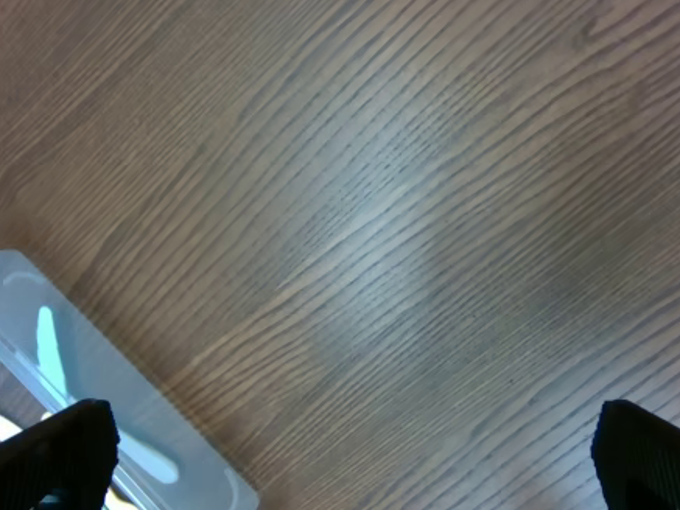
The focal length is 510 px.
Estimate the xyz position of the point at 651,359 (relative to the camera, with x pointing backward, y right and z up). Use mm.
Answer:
(-325, 203, -68)

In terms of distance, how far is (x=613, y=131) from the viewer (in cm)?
31.4

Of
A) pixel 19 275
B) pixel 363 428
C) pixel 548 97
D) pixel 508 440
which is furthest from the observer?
pixel 19 275

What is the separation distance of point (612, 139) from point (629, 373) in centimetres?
15.4

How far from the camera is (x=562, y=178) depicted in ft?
1.063

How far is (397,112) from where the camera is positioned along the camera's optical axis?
343mm

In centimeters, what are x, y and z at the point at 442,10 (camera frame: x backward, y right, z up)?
(-32.8, 6.8, 16.2)

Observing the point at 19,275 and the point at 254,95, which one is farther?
the point at 19,275

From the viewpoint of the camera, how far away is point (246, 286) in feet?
1.257

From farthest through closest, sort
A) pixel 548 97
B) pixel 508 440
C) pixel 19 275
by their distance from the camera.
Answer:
pixel 19 275 → pixel 508 440 → pixel 548 97

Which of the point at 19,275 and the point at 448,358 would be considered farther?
the point at 19,275

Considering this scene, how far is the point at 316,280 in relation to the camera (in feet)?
1.214

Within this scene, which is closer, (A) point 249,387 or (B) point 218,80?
(B) point 218,80

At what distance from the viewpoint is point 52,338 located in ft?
1.285

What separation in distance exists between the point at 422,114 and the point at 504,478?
0.261 m

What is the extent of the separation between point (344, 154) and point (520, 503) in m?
0.275

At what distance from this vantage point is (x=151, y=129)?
386 millimetres

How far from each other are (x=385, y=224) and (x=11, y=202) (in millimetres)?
315

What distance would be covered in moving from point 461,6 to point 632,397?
0.281 meters

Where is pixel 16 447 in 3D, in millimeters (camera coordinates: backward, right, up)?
(-73, -46, -28)

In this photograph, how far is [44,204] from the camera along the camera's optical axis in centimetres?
41.6

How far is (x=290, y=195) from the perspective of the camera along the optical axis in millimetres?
367

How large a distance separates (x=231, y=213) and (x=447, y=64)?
0.612ft
